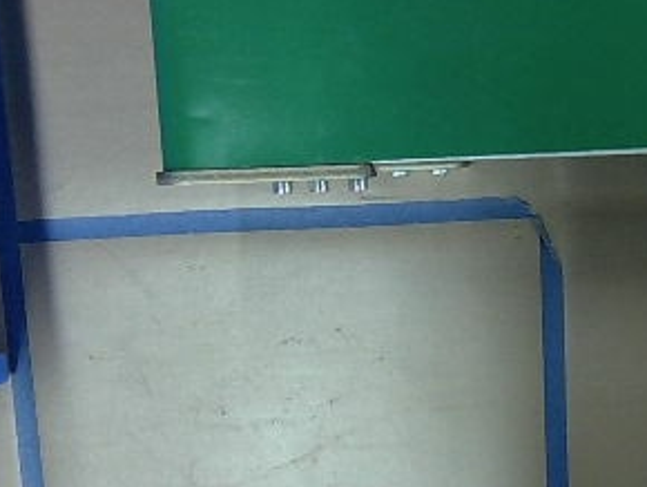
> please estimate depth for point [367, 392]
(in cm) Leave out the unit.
46.6
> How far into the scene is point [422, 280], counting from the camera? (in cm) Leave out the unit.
45.9
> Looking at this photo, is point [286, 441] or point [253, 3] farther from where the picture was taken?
point [286, 441]
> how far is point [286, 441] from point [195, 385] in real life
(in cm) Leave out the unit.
4.8
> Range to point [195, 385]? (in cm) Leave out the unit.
47.6
